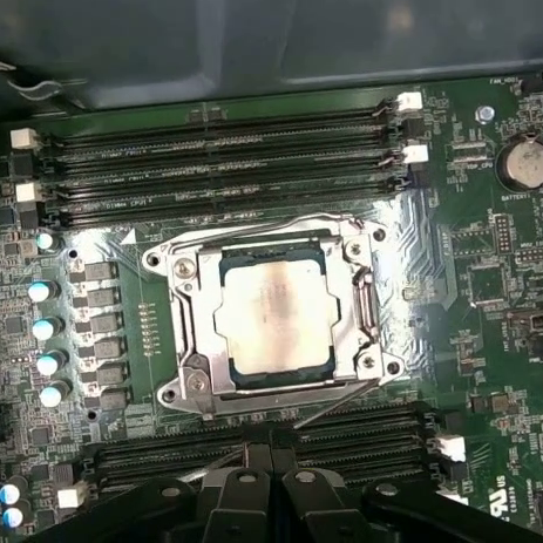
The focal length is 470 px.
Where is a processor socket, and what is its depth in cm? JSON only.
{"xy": [273, 301], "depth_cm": 18.7}
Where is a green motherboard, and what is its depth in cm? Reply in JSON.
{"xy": [459, 174], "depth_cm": 20.0}
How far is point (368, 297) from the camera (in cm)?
19.2
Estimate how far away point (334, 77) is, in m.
0.189
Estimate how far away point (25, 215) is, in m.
0.171
